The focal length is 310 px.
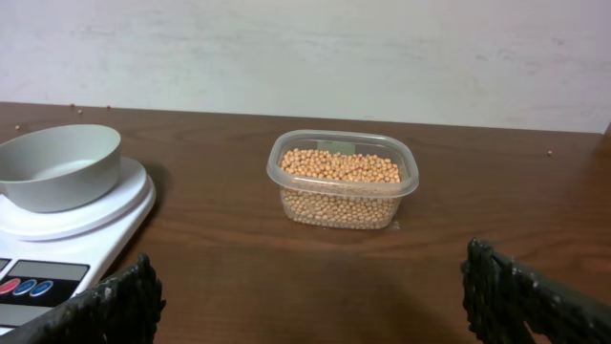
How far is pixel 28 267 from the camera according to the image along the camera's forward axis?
0.873ft

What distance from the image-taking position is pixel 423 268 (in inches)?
12.00

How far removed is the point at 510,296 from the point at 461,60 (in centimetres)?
56.2

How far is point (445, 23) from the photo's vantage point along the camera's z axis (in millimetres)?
507

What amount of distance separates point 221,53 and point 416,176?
41.4 cm

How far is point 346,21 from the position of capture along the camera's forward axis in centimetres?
51.5

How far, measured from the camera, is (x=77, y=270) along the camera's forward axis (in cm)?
26.3

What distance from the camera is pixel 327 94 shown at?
0.58 metres

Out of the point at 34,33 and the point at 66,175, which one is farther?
the point at 34,33

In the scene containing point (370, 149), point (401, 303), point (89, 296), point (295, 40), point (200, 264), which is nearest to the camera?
point (89, 296)

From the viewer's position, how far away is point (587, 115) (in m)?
0.57

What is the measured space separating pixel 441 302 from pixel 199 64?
0.53 m

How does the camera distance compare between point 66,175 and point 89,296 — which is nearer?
point 89,296

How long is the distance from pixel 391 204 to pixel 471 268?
0.754 feet

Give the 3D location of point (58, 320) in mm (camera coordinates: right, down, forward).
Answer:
(-52, 32, 65)

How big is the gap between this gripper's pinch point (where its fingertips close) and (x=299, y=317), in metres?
0.18

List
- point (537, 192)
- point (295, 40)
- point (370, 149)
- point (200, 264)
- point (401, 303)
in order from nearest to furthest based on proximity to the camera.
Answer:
point (401, 303), point (200, 264), point (370, 149), point (537, 192), point (295, 40)

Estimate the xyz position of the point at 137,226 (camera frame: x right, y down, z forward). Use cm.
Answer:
(-17.3, 5.9, 32.4)

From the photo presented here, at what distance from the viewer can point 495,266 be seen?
80 mm

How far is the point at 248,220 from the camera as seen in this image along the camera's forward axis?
0.36m

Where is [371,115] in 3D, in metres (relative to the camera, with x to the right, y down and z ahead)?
(0.133, -0.107, 0.597)

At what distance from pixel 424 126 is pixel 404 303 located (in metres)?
0.40

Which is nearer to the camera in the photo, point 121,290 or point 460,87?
point 121,290

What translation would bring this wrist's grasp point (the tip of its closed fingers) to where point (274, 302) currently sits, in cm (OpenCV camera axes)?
(-2.4, 8.0, 17.4)

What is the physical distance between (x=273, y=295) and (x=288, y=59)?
0.41 meters

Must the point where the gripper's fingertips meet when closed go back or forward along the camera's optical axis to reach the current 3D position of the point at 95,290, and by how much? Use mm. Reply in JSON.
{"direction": "back", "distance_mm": 18}

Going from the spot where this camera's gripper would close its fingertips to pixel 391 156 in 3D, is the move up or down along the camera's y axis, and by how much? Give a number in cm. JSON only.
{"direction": "up", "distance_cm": 5.2}
